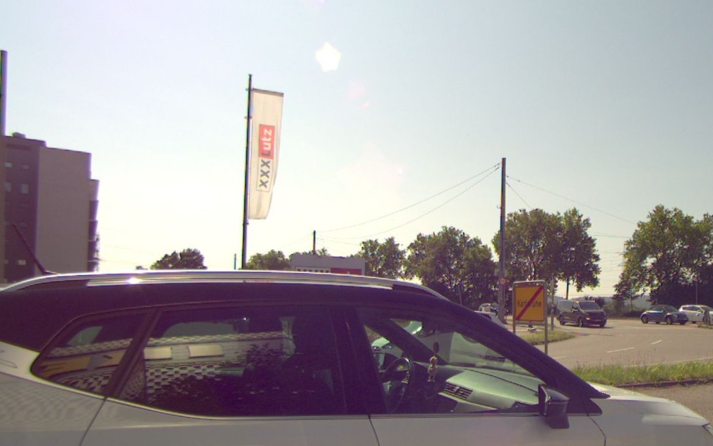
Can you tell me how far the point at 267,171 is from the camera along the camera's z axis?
27.8m

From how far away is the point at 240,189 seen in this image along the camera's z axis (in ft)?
90.3

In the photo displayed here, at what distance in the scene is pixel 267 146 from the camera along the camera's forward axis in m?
27.8

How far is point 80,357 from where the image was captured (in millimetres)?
2087

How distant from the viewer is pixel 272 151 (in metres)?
27.9

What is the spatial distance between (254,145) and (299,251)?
40716 millimetres

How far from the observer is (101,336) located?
215cm

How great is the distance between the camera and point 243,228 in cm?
2696

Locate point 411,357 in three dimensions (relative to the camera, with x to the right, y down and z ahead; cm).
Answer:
(27, 65, 317)

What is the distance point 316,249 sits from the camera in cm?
6865

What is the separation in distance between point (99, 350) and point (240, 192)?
84.1 ft

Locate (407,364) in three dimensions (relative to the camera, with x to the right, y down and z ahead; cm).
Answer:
(26, 68, 317)

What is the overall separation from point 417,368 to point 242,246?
78.6ft

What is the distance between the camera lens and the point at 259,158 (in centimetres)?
2758

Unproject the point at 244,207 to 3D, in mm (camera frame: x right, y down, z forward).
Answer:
(-4409, -538, 27092)

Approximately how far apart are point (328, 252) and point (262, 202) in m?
41.3

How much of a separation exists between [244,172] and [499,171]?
994 inches
